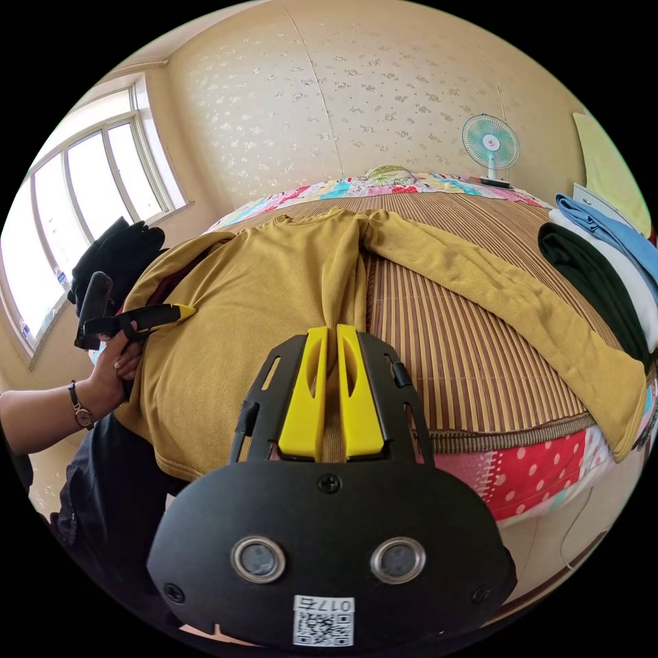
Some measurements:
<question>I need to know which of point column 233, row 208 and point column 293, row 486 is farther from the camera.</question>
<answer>point column 233, row 208</answer>
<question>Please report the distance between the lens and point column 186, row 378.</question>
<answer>It's 0.168 m away.</answer>
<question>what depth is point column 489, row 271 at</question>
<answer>It's about 0.179 m away.</answer>
